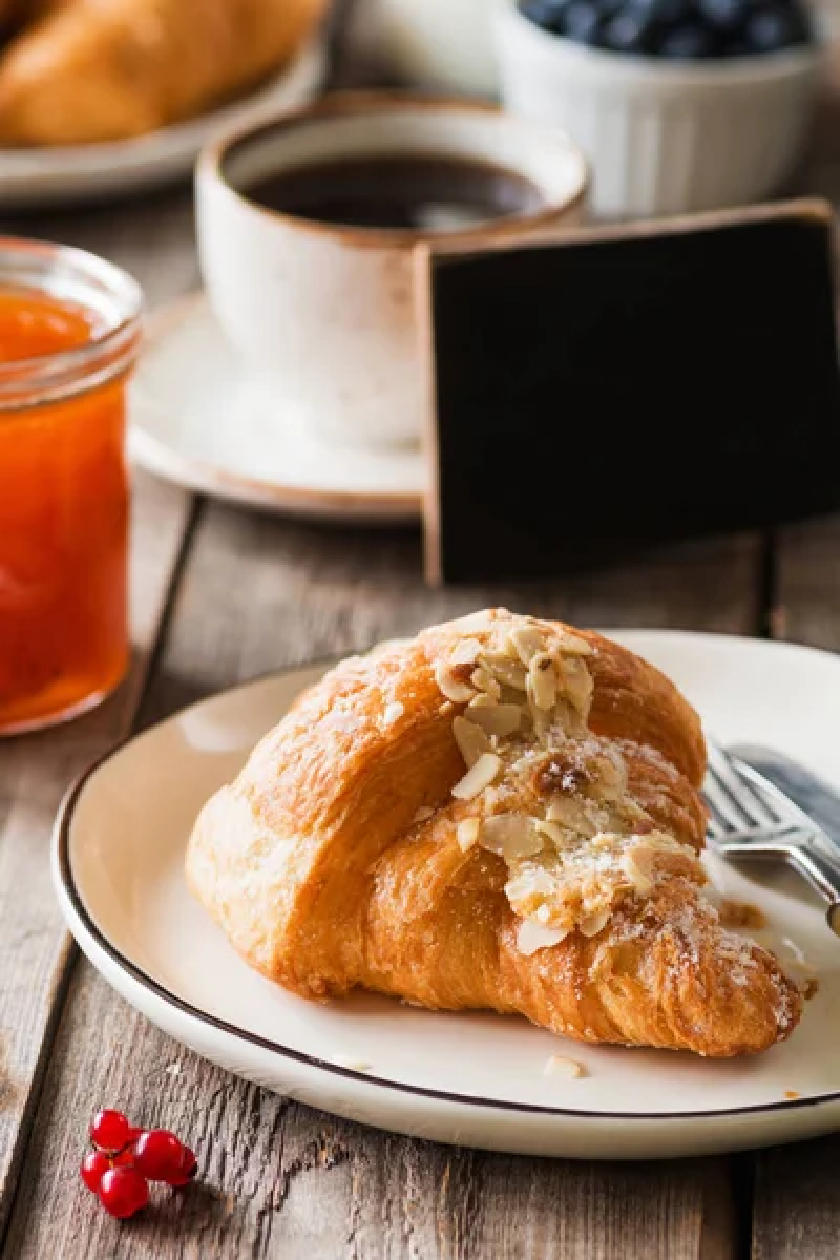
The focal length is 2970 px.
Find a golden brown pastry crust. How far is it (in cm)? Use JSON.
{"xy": [456, 904], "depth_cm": 55.6}
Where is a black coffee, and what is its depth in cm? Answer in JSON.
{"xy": [400, 192], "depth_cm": 79.6}
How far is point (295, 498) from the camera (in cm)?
74.3
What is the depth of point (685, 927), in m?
0.544
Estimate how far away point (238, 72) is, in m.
0.966
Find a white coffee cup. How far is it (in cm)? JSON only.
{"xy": [353, 274], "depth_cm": 74.1}
